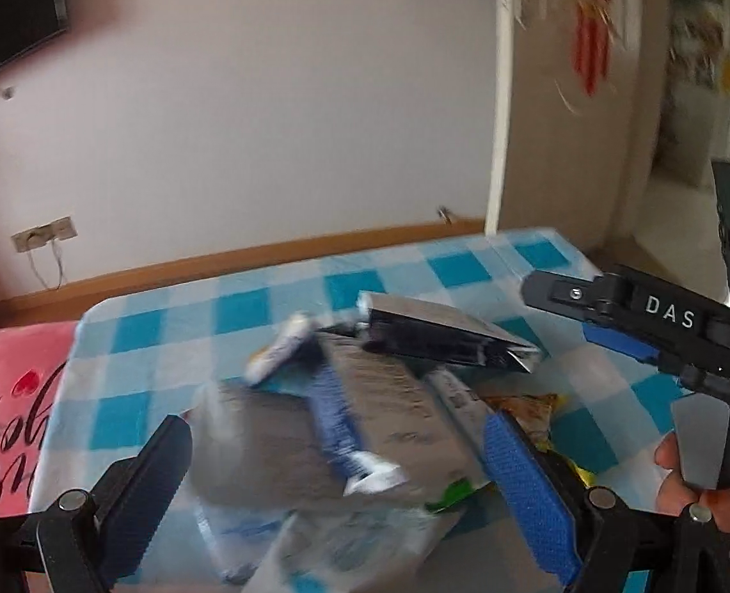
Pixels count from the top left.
additional distance the spot at pixel <357, 220> beyond the spot at pixel <331, 362>: 1.28 meters
measured depth of the spot at pixel <237, 150>: 1.23 meters
the spot at pixel <83, 226> z-depth: 1.24 meters
the spot at pixel <290, 208> camera range: 1.42 meters
the spot at pixel <9, 219> depth (from camera): 1.10 meters
